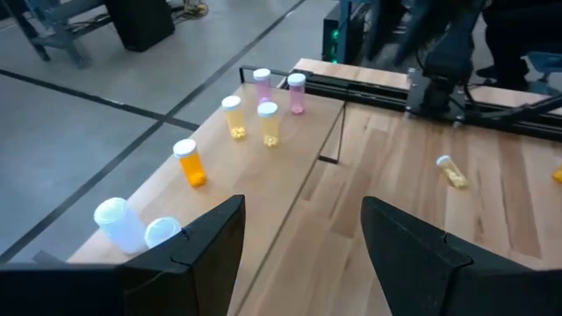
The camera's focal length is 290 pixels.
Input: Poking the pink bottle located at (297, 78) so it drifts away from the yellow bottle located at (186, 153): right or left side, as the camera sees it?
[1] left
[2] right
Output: 1
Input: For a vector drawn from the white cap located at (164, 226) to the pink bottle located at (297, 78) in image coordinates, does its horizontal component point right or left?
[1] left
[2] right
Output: 2
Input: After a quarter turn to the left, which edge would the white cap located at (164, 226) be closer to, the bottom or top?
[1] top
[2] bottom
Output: 2
